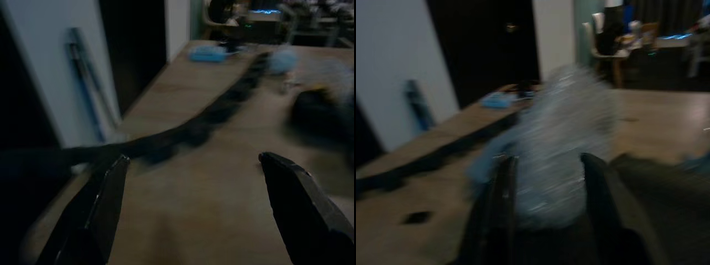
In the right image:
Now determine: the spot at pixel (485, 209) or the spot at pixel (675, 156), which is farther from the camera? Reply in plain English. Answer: Out of the spot at pixel (485, 209) and the spot at pixel (675, 156), the one further from the camera is the spot at pixel (675, 156).
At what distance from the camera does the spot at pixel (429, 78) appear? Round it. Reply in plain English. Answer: The camera is separated from the spot at pixel (429, 78) by 86 centimetres.
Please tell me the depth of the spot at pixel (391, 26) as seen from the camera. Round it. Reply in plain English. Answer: The camera is separated from the spot at pixel (391, 26) by 77 centimetres.
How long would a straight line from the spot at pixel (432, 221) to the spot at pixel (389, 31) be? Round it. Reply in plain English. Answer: The straight-line distance between the spot at pixel (432, 221) and the spot at pixel (389, 31) is 77 centimetres.
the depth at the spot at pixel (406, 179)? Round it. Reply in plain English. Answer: In this image, the depth of the spot at pixel (406, 179) is roughly 34 centimetres.
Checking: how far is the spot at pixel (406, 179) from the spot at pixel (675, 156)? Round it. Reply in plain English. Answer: As the crow flies, the spot at pixel (406, 179) to the spot at pixel (675, 156) is 37 centimetres.
